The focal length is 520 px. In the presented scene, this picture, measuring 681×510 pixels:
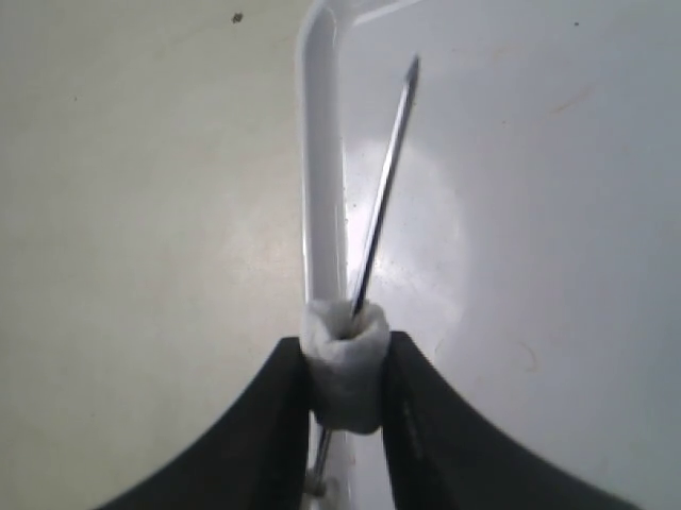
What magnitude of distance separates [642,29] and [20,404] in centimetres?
54.3

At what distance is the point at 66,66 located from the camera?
0.414 m

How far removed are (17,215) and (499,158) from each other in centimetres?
44.7

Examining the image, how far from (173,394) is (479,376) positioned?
0.209m

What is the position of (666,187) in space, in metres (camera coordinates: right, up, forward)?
(0.103, 0.014, 0.166)

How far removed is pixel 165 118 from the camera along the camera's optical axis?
0.334 metres

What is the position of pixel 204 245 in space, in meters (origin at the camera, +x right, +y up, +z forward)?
(-0.080, -0.008, 0.312)

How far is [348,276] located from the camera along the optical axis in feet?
0.801

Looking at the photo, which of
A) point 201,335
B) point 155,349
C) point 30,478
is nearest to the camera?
point 201,335

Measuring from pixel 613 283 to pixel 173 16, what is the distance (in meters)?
0.287

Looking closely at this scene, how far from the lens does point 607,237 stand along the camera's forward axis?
0.177 meters

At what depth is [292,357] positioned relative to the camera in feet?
0.339

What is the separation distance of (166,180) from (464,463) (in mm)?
302

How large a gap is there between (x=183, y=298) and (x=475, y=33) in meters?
0.225

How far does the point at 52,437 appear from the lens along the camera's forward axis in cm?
44.1

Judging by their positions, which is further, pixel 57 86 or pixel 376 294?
pixel 57 86

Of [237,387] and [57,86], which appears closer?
[237,387]

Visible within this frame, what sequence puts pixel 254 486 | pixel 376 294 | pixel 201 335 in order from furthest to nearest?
1. pixel 201 335
2. pixel 376 294
3. pixel 254 486

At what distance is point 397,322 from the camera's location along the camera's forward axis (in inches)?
8.95

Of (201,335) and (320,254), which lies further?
(201,335)

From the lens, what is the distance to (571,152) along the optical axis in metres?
0.183

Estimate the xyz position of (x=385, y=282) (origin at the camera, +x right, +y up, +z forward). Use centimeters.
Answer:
(2.1, -2.2, 23.1)

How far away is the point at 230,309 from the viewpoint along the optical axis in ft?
0.980
